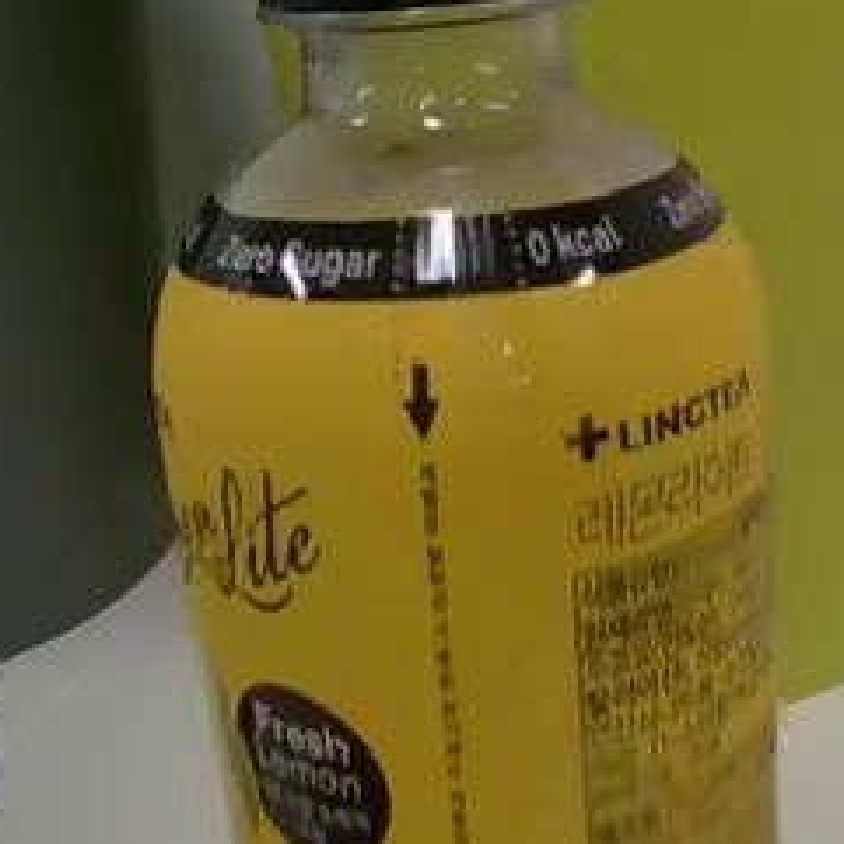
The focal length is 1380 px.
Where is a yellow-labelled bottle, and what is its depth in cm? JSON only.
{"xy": [471, 471], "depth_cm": 11.4}
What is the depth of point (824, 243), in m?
0.29
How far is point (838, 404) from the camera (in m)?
0.30
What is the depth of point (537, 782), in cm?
12.5
